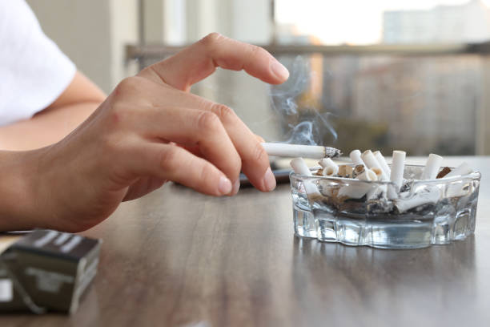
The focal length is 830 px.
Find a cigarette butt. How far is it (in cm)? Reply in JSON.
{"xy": [418, 199], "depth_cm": 48.9}
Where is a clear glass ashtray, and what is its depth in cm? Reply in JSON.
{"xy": [386, 210], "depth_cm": 48.7}
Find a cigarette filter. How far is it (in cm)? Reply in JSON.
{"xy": [398, 168], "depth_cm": 52.0}
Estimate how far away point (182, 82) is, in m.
0.568
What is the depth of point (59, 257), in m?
0.380
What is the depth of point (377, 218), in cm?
48.9
